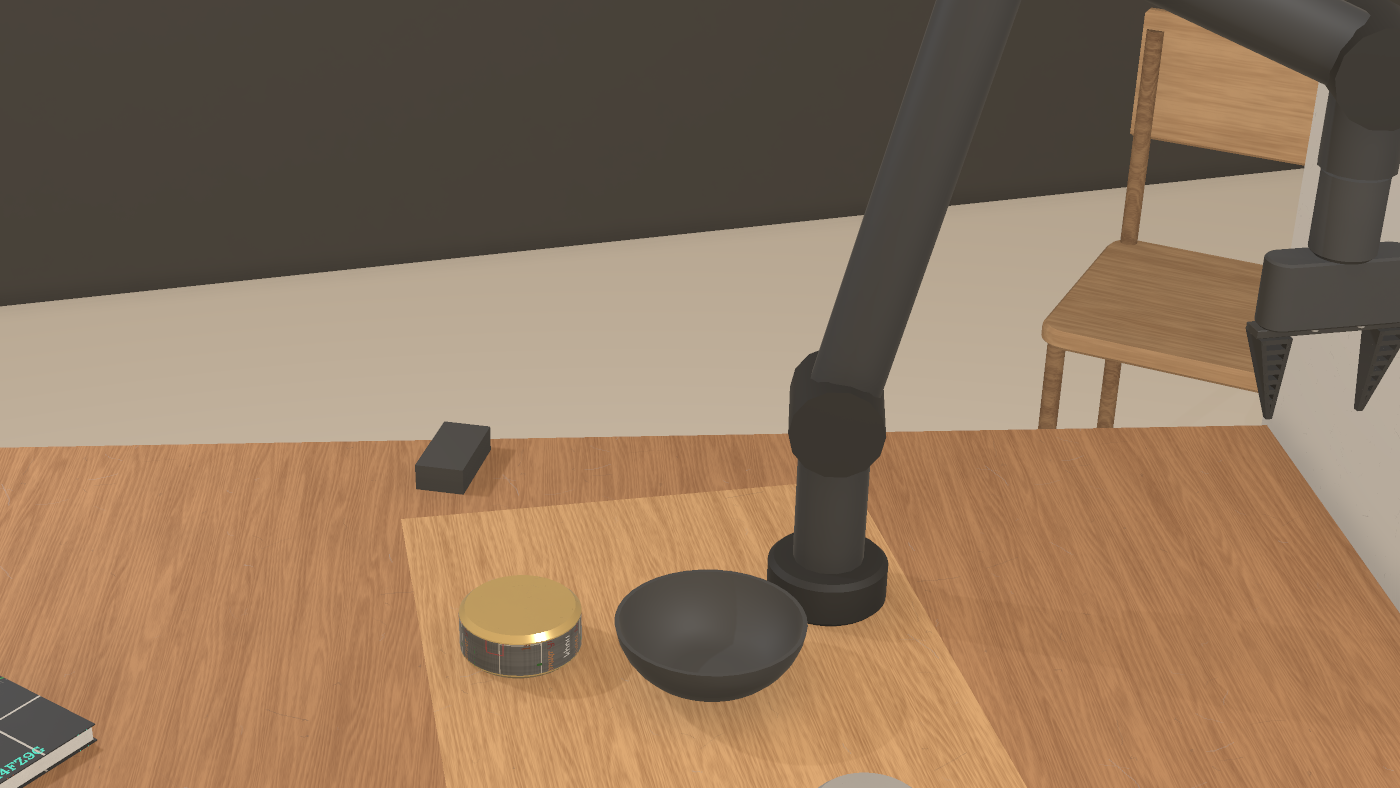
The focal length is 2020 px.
the can near (520, 626) distance from viewpoint (metres):
1.37
the point at (42, 743) z distance from camera (metres):
1.28
d(the can near (520, 626), the point at (443, 525)) (metres):
0.21
the block near (453, 458) depth (metres):
1.61
line length the block near (453, 458) to the point at (1085, 19) (metres):
3.32
the bowl near (710, 633) depth (metres):
1.42
farther from lens, the point at (530, 604) or the point at (233, 15):
point at (233, 15)
